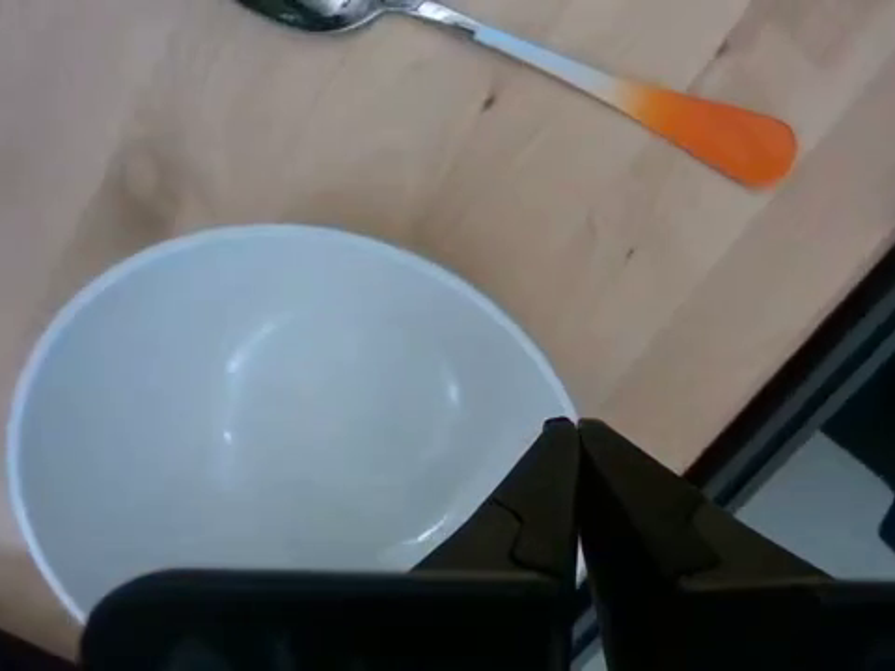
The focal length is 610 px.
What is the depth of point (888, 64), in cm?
20.0
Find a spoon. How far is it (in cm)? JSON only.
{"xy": [729, 136], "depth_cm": 20.3}
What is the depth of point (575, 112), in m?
0.200
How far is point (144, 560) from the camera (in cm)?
17.7
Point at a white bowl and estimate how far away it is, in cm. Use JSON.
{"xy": [288, 397], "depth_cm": 21.8}
